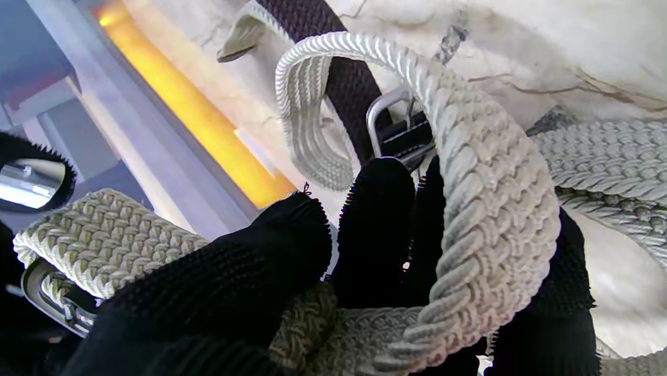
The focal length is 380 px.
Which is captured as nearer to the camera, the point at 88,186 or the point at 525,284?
the point at 525,284

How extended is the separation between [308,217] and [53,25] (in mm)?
951

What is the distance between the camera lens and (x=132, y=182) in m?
0.561

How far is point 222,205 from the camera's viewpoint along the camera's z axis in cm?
53.8

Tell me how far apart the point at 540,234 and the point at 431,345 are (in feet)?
0.114

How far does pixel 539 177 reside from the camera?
0.088m

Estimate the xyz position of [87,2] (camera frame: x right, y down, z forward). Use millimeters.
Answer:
(-509, -381, 801)

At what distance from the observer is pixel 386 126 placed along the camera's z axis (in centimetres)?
21.0

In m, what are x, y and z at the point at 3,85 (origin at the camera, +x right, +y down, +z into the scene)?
(-0.610, -0.189, 0.698)

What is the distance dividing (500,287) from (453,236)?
0.014 meters

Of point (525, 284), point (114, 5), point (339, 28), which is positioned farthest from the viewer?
point (114, 5)

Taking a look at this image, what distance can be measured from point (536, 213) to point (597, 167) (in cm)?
5.2

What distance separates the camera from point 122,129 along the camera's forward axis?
24.80 inches

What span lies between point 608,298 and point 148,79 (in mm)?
745

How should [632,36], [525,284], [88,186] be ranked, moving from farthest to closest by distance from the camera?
1. [88,186]
2. [632,36]
3. [525,284]

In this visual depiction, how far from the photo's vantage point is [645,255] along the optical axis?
0.521ft

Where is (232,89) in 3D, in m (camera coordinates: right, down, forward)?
(-0.133, -0.128, 0.510)

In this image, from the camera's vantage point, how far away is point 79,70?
2.374ft

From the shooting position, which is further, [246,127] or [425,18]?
[246,127]

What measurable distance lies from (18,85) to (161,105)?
0.290 m

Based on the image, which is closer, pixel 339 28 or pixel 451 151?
pixel 451 151

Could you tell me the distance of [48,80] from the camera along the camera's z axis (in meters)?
0.707

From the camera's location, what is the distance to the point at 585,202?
0.125 metres
